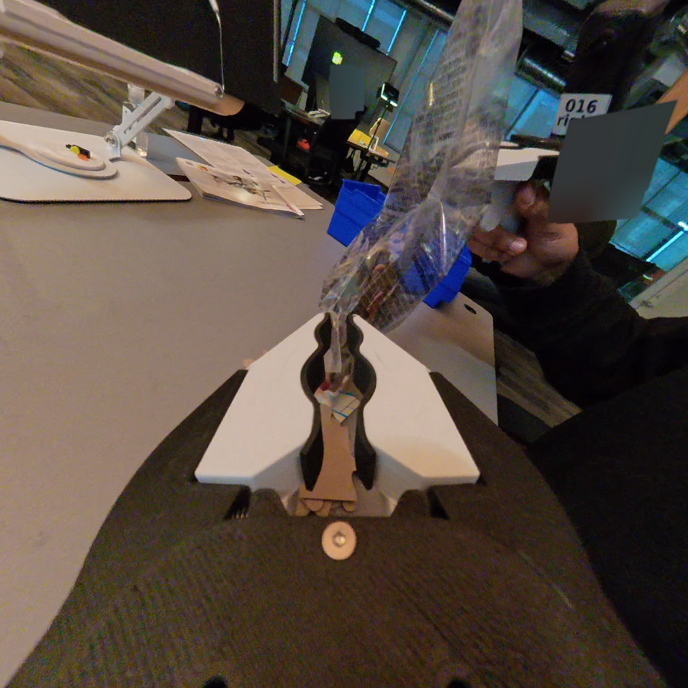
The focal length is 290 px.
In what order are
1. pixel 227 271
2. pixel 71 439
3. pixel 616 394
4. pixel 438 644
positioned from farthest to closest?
pixel 616 394 > pixel 227 271 > pixel 71 439 > pixel 438 644

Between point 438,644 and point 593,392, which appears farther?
point 593,392

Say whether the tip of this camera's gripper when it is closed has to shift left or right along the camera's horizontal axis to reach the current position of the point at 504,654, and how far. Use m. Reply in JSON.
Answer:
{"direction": "right", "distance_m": 0.022}

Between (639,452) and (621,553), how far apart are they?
3.42 inches

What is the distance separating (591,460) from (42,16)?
1.848ft

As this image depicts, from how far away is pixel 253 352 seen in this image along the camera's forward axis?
26.3cm

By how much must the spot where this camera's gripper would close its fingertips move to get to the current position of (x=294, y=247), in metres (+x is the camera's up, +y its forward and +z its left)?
(0.142, 0.315, 0.081)

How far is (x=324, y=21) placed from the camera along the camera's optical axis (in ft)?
16.005

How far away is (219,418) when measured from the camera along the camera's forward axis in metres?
0.078

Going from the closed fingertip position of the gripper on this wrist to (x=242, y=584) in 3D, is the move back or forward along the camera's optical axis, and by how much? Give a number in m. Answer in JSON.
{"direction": "back", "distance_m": 0.108}

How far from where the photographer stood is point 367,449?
0.071 m

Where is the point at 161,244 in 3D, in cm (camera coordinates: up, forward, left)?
(10.7, 31.3, 19.8)

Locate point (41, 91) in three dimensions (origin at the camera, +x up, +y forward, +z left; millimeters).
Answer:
(1827, 2092, 2190)

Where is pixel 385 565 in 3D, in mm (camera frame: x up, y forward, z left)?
(-36, 47, -7)

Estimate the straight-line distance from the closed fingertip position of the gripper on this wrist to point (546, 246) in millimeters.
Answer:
245

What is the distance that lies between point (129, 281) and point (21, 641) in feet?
0.767

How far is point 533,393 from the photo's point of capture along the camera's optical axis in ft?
7.430

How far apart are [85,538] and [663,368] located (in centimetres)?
52.6

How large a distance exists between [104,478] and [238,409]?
129 mm

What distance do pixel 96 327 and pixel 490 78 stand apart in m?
0.273

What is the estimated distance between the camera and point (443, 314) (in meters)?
0.565

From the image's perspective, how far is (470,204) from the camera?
0.448ft

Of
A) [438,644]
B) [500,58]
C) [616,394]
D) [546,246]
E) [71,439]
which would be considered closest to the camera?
[438,644]

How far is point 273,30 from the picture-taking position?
1.284ft

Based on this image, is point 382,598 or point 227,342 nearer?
point 382,598

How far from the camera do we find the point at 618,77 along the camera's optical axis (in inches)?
8.55

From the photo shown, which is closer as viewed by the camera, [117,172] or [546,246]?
[546,246]
